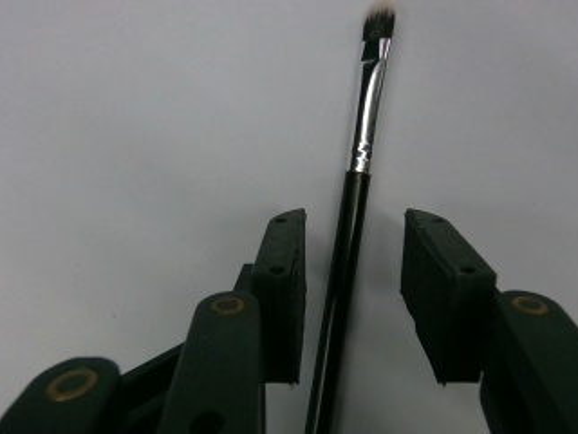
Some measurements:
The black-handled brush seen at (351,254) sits 11 centimetres from the camera.
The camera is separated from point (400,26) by 12 centimetres.
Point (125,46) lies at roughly 12 centimetres from the camera.
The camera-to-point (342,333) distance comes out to 11 centimetres.
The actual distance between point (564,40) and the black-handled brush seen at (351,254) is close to 9 centimetres.
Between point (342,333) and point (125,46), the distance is 11 centimetres.
